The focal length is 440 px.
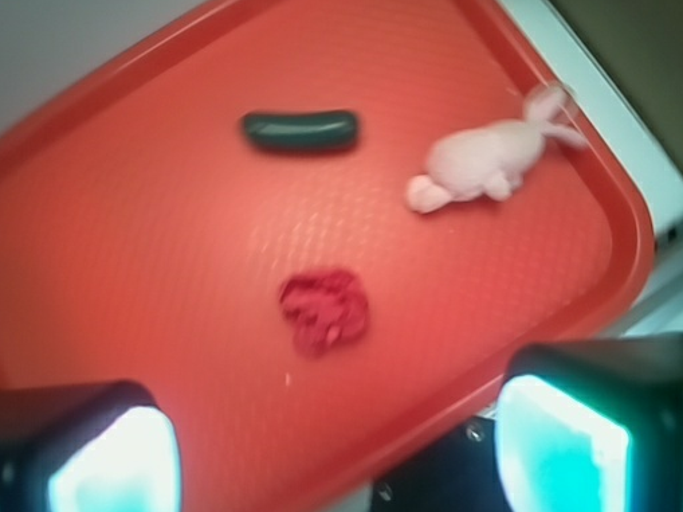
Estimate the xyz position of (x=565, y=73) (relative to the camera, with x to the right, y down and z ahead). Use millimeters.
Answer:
(149, -121, 285)

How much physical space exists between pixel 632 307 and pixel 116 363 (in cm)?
31.3

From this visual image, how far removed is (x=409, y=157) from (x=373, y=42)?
83mm

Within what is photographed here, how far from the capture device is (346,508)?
0.839 ft

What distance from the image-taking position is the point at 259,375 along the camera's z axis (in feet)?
0.871

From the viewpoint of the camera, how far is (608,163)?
255 millimetres

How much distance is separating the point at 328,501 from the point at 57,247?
0.760ft

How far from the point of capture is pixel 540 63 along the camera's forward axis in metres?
0.265

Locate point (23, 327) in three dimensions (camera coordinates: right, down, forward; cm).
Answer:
(-20.6, 4.6, 27.6)

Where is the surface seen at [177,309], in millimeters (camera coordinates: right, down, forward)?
(-101, 33, 272)

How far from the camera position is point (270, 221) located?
0.276 metres

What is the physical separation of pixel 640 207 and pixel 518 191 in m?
0.070

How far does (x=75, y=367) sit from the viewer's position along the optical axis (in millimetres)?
271

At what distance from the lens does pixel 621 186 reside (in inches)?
9.99

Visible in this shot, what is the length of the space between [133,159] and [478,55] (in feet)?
0.772

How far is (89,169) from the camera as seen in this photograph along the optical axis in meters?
0.286

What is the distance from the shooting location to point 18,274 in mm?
280

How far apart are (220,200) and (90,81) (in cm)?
12.2

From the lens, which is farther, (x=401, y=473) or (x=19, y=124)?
(x=19, y=124)

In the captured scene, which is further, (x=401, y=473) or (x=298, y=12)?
(x=298, y=12)
